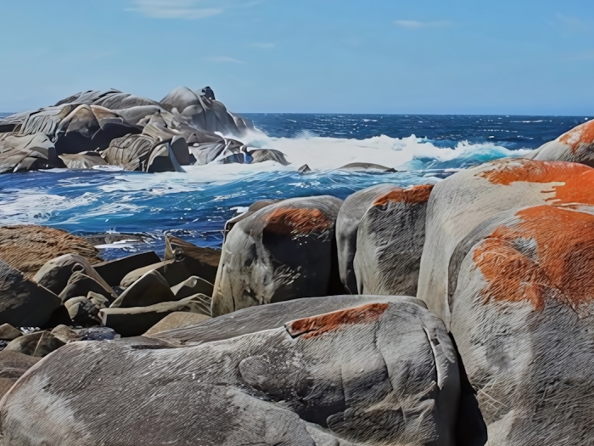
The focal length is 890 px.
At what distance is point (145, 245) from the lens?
645 inches

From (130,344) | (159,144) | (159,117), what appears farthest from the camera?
(159,117)

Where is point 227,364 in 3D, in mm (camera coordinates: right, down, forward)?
(-343, 714, 4606)

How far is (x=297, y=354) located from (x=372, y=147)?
124 ft

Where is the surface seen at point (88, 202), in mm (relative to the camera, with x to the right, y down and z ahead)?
(-5363, -546, 23748)

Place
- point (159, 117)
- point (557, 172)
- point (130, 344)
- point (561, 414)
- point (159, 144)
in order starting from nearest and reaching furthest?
point (561, 414) → point (130, 344) → point (557, 172) → point (159, 144) → point (159, 117)

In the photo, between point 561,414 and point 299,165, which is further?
point 299,165

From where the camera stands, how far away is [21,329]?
34.0ft

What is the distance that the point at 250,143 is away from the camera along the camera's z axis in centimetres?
4608

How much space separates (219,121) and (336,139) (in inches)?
245

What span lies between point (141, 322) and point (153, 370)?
17.3ft

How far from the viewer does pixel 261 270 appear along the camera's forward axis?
834cm

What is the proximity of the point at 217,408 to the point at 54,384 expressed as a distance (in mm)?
936

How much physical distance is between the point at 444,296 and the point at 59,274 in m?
7.39

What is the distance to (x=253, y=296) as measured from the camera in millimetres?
8506

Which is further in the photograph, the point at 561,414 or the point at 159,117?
the point at 159,117

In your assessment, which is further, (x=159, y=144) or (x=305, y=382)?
(x=159, y=144)

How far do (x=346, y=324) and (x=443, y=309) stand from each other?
0.78 m

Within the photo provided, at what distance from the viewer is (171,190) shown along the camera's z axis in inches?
1029

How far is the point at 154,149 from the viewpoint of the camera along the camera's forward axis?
33.6m

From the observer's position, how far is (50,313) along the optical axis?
10.6 meters

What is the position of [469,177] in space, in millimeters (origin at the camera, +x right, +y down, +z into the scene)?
(1184, -313, 6034)

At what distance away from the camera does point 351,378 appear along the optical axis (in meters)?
4.49
